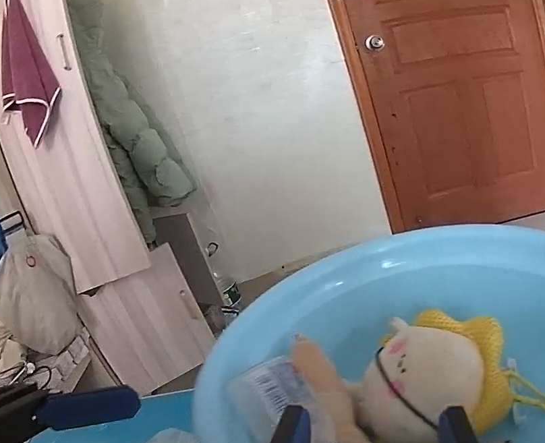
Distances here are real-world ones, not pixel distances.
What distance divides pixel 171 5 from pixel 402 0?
88.7 cm

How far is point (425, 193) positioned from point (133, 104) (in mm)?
1185

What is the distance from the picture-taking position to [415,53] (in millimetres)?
1470

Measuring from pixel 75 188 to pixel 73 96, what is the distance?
0.745ft

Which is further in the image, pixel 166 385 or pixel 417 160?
pixel 417 160

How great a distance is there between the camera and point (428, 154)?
1.590 m

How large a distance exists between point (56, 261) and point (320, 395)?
3.328ft

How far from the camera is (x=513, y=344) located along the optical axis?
0.239 meters

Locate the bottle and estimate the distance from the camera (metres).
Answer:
(277,386), 0.201 metres

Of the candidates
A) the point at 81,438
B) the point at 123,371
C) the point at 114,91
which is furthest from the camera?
the point at 114,91

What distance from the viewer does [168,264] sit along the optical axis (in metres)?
1.160

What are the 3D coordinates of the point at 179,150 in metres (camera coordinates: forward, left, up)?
(1.656, 0.384, 0.298)

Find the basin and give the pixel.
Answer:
(514, 251)

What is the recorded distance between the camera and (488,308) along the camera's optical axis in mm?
262

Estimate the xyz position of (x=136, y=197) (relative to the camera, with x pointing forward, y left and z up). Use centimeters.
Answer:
(134.9, 46.0, 9.3)

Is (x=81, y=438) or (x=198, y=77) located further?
(x=198, y=77)

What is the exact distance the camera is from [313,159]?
1.641m

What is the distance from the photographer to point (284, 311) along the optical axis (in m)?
0.289

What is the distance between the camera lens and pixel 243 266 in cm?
179.3

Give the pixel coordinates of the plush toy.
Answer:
[433, 373]
